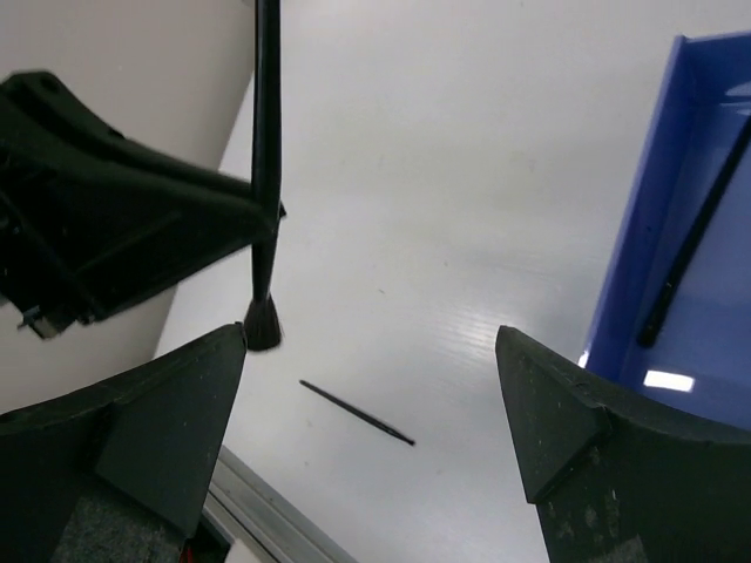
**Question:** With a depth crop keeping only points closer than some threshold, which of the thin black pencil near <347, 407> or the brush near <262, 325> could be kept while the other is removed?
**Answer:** The brush

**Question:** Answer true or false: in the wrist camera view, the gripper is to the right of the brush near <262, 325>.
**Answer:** True

